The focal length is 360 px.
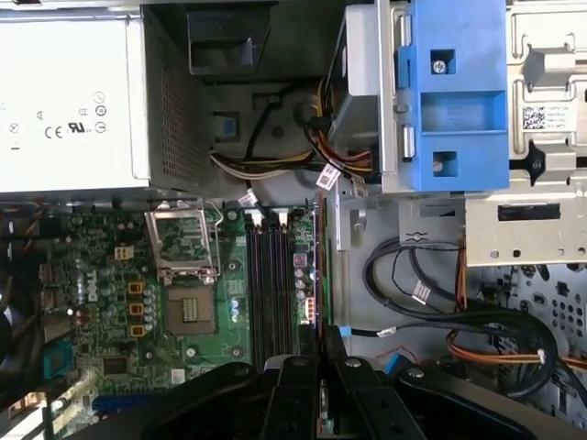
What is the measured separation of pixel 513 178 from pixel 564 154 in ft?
0.073

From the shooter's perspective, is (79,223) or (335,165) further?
(79,223)

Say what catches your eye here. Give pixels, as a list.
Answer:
- ram (318, 266)

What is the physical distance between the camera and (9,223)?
0.254 m

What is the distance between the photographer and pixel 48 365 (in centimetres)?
28.2

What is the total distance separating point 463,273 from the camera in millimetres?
259

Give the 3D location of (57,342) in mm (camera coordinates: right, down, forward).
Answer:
(-196, 97, 296)

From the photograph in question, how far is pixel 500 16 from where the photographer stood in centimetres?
15.2

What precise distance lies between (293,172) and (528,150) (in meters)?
0.187

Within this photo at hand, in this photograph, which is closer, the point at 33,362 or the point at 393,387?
the point at 393,387

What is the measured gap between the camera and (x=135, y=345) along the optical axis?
31.0cm

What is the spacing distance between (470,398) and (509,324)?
21.2cm

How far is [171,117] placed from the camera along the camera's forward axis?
198 millimetres

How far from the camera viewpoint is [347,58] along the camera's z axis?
16.2 centimetres

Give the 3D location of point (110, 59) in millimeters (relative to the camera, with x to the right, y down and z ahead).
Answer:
(-83, -75, 162)

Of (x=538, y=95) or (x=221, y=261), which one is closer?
(x=538, y=95)

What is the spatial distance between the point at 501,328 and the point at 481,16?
22.6cm

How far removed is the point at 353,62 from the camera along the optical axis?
0.529ft
